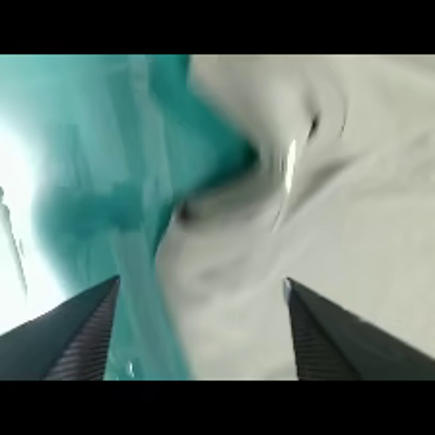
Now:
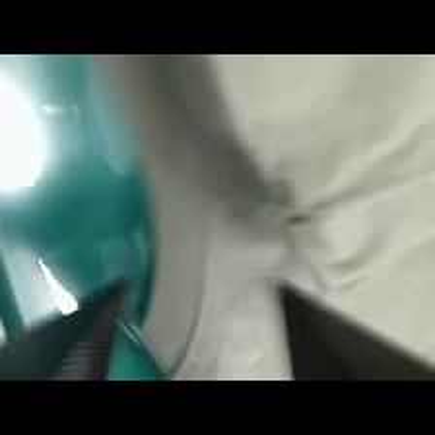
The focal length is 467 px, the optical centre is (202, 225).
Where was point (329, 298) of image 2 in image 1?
[261, 289]
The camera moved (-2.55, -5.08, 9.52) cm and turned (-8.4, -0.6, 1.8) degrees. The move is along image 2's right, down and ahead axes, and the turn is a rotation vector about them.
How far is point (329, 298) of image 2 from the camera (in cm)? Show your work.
In image 1: (261, 289)
Lens distortion: small
Without the rotation = (261, 289) rotated by (8.4, 0.6, -1.8) degrees = (266, 218)
Parallax in y = 218 - 298 = -80 px
Pixels from centre = 218 - 225 = -7 px
Depth = (focal length * move down - pixels from centre * move ahead) / parallax = (467 * (-5.08) - (-7) * 9.52) / (-80) = (-2372.36 - (-66.64)) / (-80) = -2305.72 / (-80) = 28.8 cm
